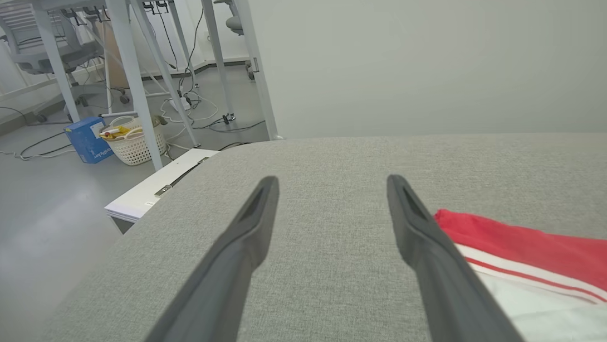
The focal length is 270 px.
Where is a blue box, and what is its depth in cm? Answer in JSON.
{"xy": [93, 149], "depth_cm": 138.7}
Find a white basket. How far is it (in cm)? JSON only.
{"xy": [130, 149], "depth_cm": 124.3}
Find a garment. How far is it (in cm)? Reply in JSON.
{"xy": [583, 290], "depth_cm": 17.6}
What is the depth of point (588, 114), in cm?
55.5
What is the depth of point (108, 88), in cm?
206.6
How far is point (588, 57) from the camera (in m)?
0.500
